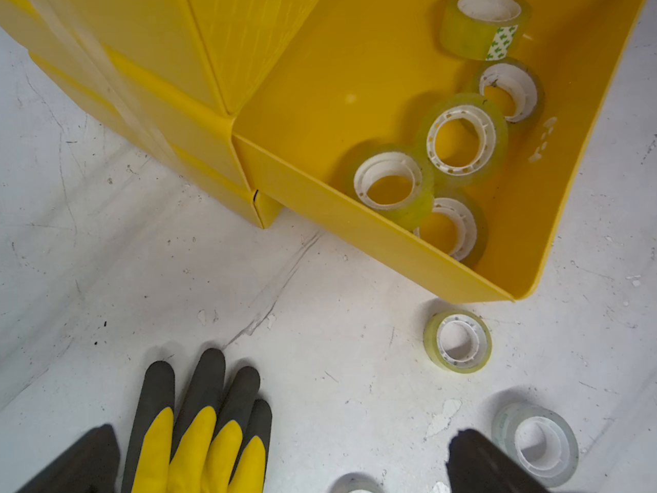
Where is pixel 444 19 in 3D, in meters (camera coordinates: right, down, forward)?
(0.072, -0.136, 0.234)

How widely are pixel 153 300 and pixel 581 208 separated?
0.36 meters

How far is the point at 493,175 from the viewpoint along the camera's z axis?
210 mm

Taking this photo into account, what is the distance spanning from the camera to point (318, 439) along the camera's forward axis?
0.828 feet

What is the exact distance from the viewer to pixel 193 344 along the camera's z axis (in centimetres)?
26.1

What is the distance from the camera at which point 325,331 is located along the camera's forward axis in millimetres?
271

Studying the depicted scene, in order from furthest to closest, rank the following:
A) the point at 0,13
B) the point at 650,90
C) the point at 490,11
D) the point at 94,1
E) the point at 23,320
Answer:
the point at 650,90 → the point at 23,320 → the point at 490,11 → the point at 0,13 → the point at 94,1

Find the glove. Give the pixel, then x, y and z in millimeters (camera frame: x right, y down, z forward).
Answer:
(194, 481), at (-90, 147, 218)

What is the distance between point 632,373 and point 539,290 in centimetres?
8.1

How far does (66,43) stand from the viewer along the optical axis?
15.5cm

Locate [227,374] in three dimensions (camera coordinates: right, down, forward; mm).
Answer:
(-79, 93, 258)

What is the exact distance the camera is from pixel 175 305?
0.875 ft

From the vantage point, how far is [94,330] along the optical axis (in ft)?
0.84

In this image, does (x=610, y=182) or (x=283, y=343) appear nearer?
(x=283, y=343)

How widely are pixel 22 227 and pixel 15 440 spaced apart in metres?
0.16

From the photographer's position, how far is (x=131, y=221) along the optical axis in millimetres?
280

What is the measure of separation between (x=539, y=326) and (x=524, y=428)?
2.80 inches

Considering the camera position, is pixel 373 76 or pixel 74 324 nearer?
pixel 373 76
